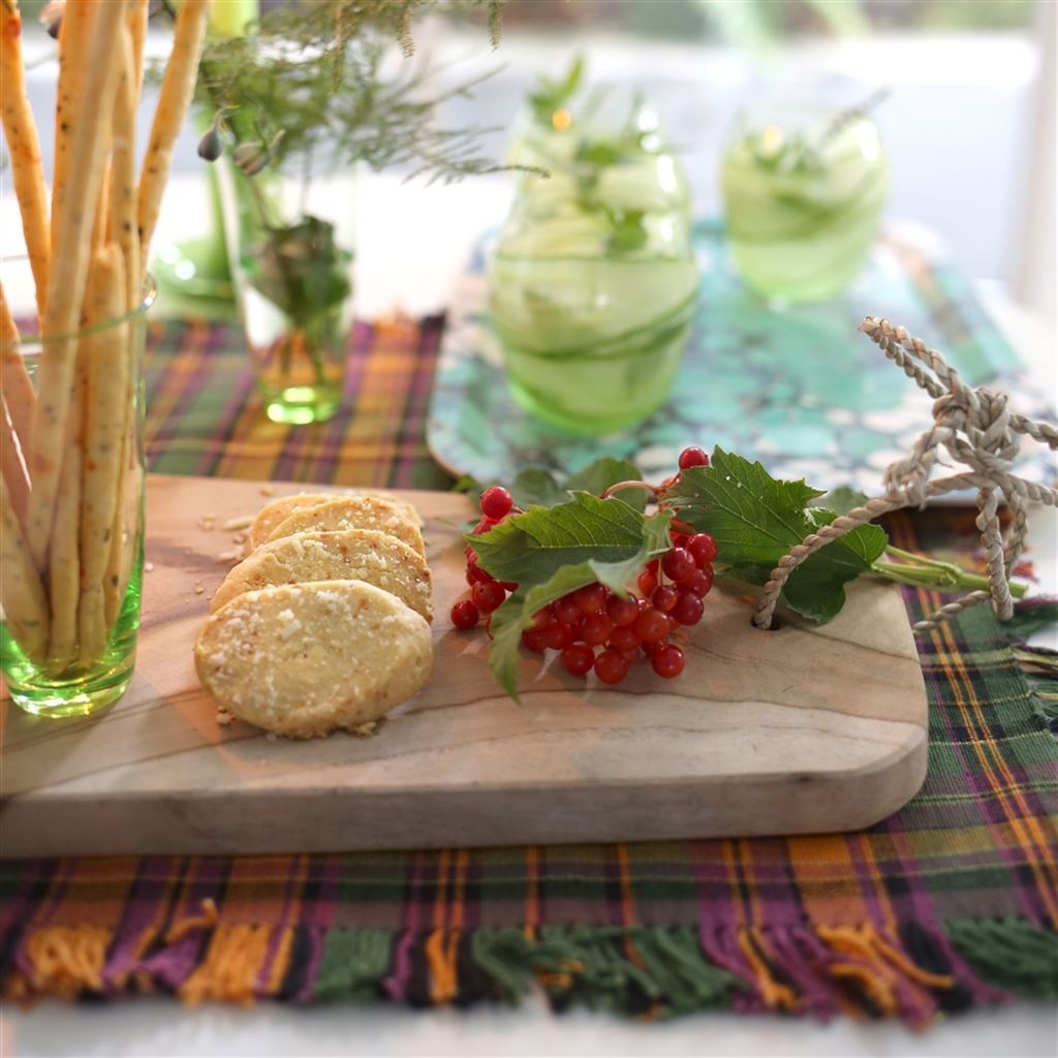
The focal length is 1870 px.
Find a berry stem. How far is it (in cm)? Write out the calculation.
Position in the image: (933, 573)
Edge pixels: (873, 563), (1024, 591)
Apparent span = √((1024 − 873)² + (591 − 563)²) = 154 px
True span ≈ 4.6 cm
Depth = focal length × true span ÷ apparent span = 1870 × 4.6 ÷ 154 = 55.9 cm
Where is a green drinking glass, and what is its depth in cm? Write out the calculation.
Position in the image: (593, 271)
Edge pixels: (584, 433), (610, 102)
Apparent span = √((610 − 584)² + (433 − 102)²) = 332 px
True span ≈ 11.9 cm
Depth = focal length × true span ÷ apparent span = 1870 × 11.9 ÷ 332 = 67.0 cm
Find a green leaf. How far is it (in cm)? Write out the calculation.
Position in the image: (775, 531)
Edge pixels: (681, 474), (852, 580)
Apparent span = √((852 − 681)² + (580 − 474)²) = 201 px
True span ≈ 5.8 cm
Depth = focal length × true span ÷ apparent span = 1870 × 5.8 ÷ 201 = 54.0 cm
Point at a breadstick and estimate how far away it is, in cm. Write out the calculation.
Position in the image: (133, 294)
Edge pixels: (113, 624), (137, 2)
Apparent span = √((137 − 113)² + (624 − 2)²) = 622 px
True span ≈ 15.5 cm
Depth = focal length × true span ÷ apparent span = 1870 × 15.5 ÷ 622 = 46.6 cm
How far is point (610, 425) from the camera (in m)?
0.696
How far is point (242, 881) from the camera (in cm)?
47.8
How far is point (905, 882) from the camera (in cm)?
47.6
